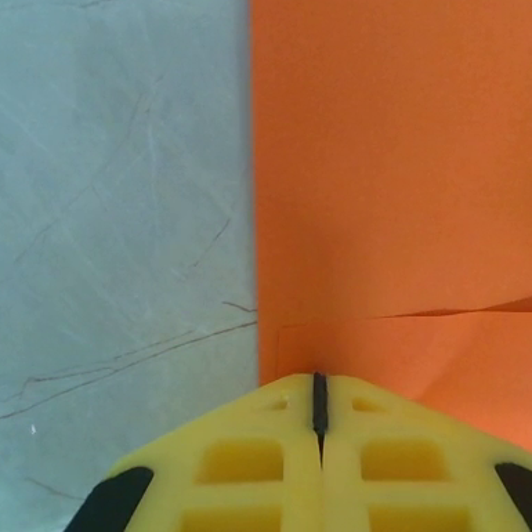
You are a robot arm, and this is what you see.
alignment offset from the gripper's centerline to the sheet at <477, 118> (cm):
3 right / 4 up
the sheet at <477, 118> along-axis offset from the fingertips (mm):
20
